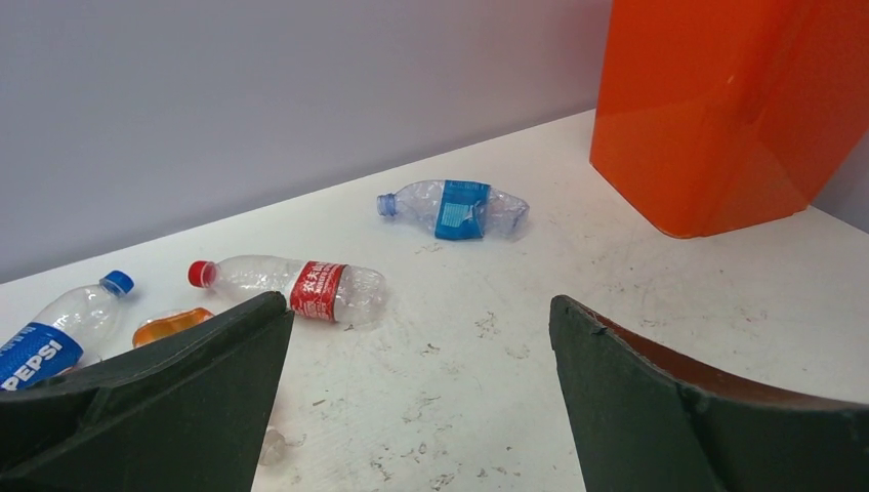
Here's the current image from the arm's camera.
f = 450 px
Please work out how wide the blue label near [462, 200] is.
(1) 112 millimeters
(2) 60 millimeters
2
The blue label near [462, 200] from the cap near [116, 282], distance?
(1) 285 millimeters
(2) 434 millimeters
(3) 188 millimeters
2
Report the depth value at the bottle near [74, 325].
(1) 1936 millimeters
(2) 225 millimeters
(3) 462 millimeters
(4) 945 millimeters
3
